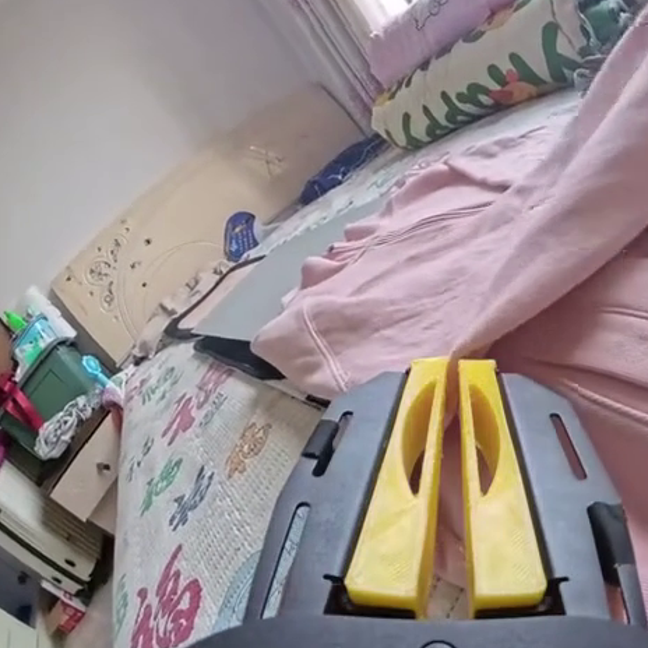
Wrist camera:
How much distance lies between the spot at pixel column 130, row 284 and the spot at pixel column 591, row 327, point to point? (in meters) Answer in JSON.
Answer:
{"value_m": 2.58}
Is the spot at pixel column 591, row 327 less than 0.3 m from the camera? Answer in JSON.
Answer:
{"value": true}
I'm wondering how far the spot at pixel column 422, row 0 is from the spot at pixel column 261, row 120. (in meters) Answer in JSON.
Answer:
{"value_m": 1.61}
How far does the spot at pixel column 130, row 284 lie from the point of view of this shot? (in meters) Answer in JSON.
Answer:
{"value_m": 2.36}
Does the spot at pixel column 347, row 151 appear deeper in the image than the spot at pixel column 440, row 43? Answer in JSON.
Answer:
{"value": true}
